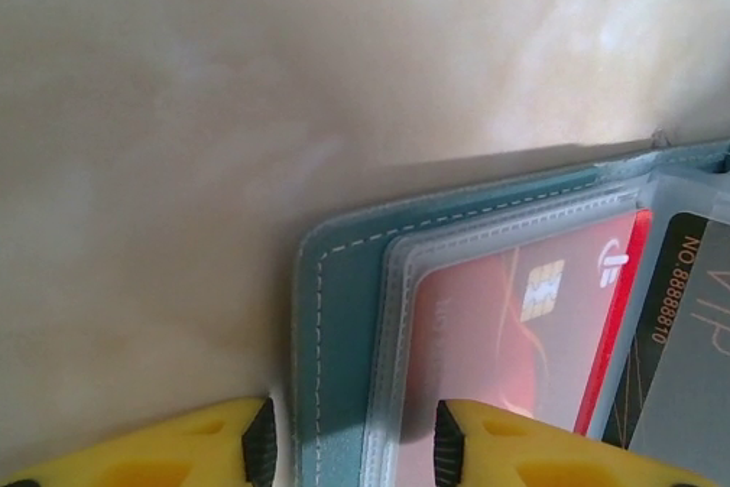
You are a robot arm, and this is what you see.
Question: If a box is put right beside the dark card at pixel 671,299 on its right-hand side in the picture, is it horizontally closer to the red card at pixel 505,328 than the dark card at pixel 671,299 is?
Answer: no

Question: To make the dark card at pixel 671,299's bounding box enclose the red card at pixel 505,328 as well, do you extend it on the left or right side?
Answer: left

